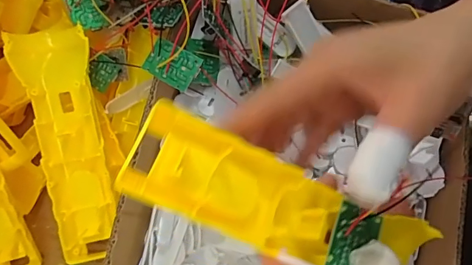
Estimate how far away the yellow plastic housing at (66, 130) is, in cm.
28.3
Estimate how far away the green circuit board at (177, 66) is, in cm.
27.4
